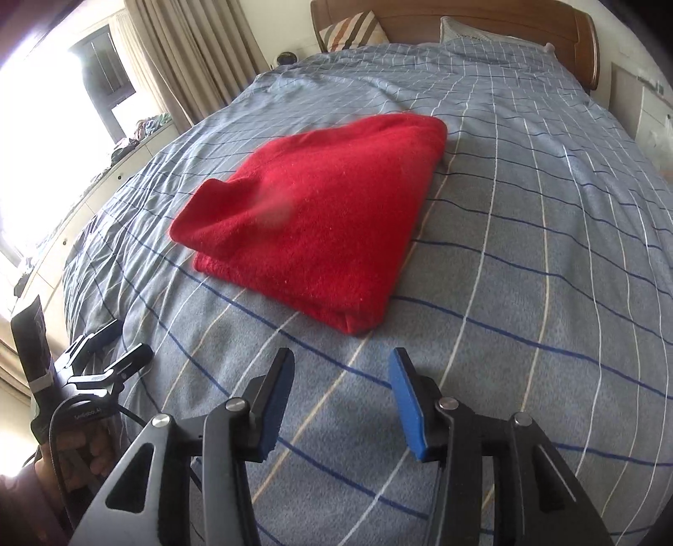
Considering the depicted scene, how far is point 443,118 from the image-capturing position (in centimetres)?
28.3

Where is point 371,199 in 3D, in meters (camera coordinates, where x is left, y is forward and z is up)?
(-0.020, 0.161, 0.058)

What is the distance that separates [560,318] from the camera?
0.375 ft

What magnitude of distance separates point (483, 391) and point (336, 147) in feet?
0.80

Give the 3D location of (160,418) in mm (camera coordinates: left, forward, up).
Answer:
(60, 63, -43)

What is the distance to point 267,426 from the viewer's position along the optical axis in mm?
72

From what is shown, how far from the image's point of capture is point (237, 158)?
0.35m

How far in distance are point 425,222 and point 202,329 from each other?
182 millimetres

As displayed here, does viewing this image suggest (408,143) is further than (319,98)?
No

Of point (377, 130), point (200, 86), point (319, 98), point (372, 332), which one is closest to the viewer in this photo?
point (372, 332)

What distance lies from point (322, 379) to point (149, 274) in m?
0.24

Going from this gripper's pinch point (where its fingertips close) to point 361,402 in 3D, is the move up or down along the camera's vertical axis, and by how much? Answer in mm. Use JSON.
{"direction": "down", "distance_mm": 20}

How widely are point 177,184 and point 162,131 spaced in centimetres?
166.0

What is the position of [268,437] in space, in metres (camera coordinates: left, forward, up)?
(0.023, 0.071, -0.048)

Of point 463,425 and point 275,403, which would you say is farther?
point 275,403

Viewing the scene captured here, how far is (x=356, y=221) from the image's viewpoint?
0.15 metres

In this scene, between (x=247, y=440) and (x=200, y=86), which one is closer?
(x=247, y=440)

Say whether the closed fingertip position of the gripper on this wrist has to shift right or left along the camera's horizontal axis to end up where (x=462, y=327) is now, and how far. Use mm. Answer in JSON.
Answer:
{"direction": "right", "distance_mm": 65}

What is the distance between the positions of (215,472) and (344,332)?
10.6 centimetres

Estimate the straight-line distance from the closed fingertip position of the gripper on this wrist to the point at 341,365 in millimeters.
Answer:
6

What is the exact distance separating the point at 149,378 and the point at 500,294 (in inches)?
10.12

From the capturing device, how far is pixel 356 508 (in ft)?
0.29

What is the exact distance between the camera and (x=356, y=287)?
138mm

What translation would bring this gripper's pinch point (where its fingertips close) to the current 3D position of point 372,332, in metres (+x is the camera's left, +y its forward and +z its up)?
(-0.016, 0.012, 0.012)

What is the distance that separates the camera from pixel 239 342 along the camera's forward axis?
157mm

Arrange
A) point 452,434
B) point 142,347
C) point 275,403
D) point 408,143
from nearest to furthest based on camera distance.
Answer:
point 452,434
point 275,403
point 142,347
point 408,143

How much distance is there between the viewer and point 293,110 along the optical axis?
463 millimetres
